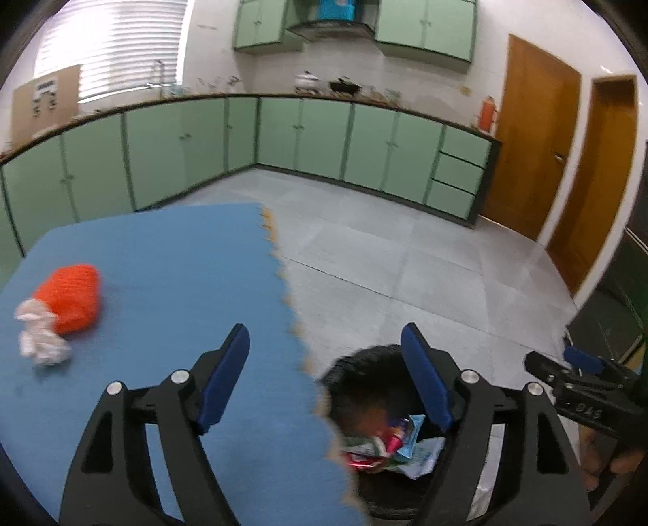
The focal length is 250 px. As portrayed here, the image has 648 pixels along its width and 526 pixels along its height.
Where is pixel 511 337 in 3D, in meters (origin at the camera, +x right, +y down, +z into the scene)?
(0.855, 0.332, 0.885)

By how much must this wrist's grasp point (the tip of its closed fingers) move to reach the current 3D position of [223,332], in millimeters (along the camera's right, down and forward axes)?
(-88, 23, 64)

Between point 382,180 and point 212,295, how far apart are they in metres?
1.924

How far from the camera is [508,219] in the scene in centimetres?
203.8

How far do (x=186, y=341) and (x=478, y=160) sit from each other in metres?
2.006

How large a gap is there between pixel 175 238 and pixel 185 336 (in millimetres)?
175

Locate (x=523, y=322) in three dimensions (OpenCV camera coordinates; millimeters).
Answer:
(1018, 296, 966)

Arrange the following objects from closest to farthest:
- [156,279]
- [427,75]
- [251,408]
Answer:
[251,408] < [156,279] < [427,75]

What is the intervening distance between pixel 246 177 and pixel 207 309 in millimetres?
2140

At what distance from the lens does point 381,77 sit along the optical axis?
1860 millimetres

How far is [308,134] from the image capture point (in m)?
1.948

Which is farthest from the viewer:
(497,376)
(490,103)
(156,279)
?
(490,103)

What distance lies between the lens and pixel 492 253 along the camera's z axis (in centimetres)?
151.6

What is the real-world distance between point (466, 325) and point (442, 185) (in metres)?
1.223

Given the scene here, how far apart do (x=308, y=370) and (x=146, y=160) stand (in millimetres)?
1716

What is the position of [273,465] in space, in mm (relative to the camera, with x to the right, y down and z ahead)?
(-33, 126, 117)

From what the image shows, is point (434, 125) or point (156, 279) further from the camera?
point (434, 125)

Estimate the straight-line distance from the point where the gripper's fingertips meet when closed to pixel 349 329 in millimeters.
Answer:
763

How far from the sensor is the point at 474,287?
3.794 ft

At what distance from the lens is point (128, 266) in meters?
0.243

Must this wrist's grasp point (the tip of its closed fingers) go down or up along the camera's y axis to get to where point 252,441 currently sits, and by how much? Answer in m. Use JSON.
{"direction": "down", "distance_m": 0.081}

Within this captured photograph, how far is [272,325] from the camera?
0.676 ft

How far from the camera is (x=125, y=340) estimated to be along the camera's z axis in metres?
0.165

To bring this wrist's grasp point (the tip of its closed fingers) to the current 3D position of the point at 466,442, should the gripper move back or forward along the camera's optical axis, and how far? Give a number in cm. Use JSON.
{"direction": "back", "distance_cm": 8.5}

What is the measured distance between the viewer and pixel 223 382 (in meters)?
0.082

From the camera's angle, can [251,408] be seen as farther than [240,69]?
No
